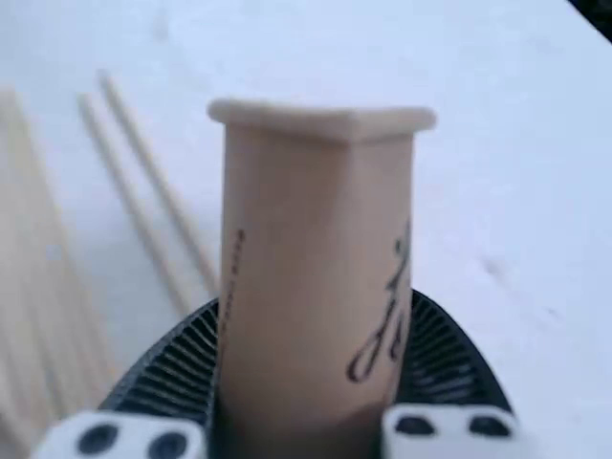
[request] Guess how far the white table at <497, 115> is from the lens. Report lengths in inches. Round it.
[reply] 10 inches, roughly.
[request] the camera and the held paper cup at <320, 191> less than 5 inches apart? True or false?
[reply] true
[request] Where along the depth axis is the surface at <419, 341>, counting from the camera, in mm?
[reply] It's roughly 98 millimeters from the lens.
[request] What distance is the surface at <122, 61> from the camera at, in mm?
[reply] I'd estimate 233 millimeters.
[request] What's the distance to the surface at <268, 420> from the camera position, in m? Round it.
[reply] Roughly 0.08 meters.
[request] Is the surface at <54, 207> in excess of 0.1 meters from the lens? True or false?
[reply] true
